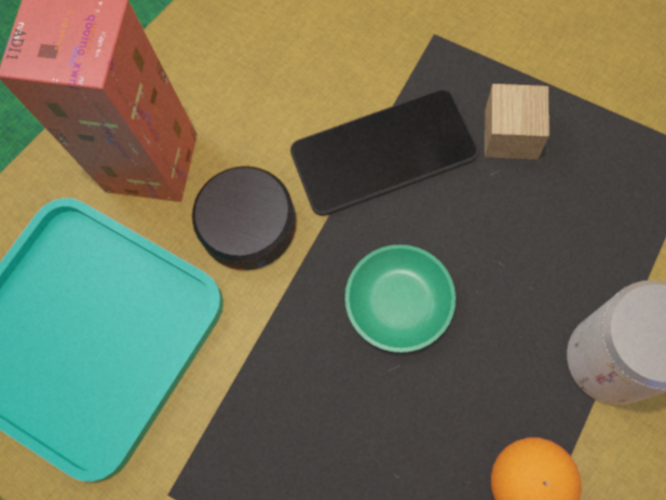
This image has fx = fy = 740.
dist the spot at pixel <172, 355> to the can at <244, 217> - 5.1 inches
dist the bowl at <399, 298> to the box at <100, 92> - 11.2 inches
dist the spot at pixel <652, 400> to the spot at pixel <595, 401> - 1.8 inches
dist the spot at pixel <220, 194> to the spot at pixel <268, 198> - 1.6 inches
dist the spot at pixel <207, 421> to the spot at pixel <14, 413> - 6.2 inches
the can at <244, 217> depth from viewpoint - 24.2 inches
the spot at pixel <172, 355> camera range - 24.3 inches
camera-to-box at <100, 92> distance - 18.8 inches
